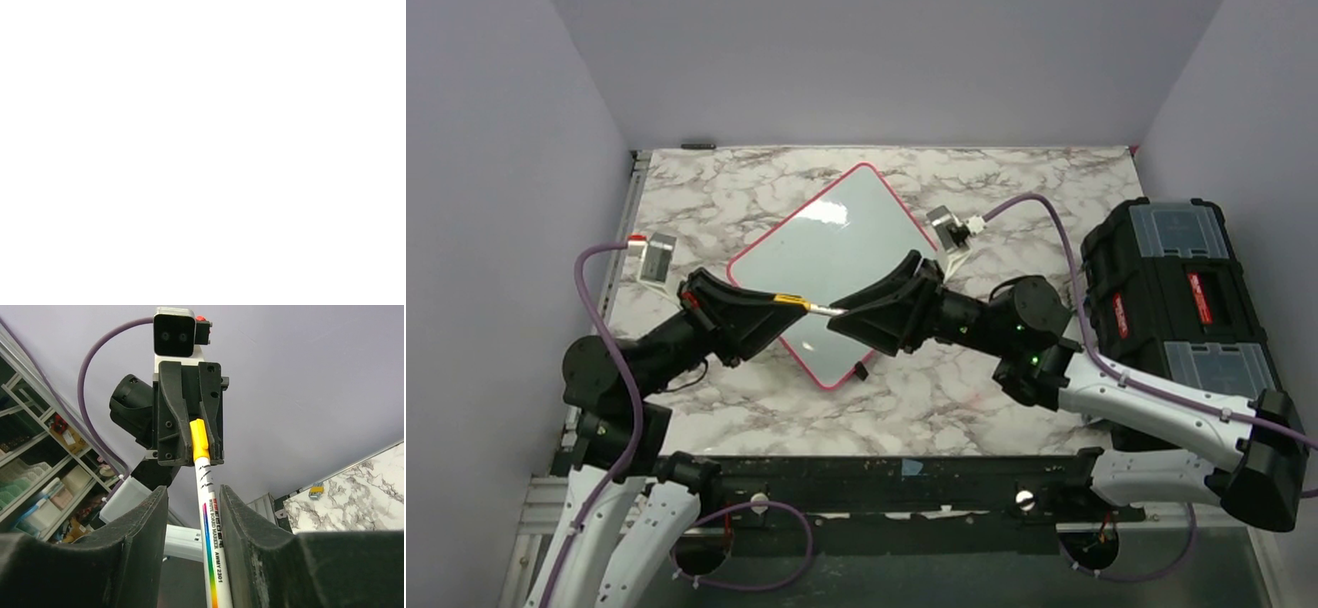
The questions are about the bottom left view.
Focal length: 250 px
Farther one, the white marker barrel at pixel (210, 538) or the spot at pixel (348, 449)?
the spot at pixel (348, 449)

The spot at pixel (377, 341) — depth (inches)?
21.2 inches

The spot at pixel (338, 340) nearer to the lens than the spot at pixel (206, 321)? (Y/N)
N

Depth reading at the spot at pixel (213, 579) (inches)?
4.1 inches

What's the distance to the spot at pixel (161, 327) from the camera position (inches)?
9.5 inches

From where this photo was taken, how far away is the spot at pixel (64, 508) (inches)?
80.5 inches

